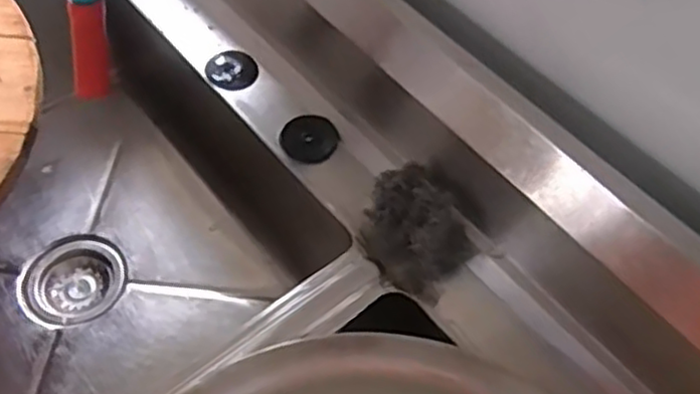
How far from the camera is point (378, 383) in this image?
0.524 meters

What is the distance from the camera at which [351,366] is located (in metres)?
0.527

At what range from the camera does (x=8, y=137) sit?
1.932 ft

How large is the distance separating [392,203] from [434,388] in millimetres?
155

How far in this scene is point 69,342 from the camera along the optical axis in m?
0.737

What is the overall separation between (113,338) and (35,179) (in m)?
0.242

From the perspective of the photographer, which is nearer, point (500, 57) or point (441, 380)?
point (441, 380)

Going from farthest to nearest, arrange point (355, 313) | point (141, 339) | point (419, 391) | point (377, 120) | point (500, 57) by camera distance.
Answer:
point (377, 120), point (141, 339), point (500, 57), point (355, 313), point (419, 391)

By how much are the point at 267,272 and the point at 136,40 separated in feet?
1.133

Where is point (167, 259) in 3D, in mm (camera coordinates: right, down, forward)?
(-211, 73, 807)

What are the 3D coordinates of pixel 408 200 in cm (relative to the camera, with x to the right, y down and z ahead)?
(4.9, 0.3, 58.2)

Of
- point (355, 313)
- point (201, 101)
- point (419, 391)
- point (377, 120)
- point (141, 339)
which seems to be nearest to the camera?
point (419, 391)

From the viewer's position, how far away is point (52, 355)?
0.727 m

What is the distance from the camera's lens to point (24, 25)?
2.178 feet

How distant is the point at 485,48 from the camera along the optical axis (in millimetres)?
656

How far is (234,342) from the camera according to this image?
21.53 inches

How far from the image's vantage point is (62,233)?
2.672 feet

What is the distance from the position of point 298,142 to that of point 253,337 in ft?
0.659

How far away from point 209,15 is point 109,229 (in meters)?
0.276

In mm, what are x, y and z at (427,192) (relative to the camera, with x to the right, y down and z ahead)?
(65, -4, 581)

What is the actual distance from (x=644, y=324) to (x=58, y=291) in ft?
2.284

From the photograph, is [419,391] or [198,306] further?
[198,306]

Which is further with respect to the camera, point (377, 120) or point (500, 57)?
point (377, 120)
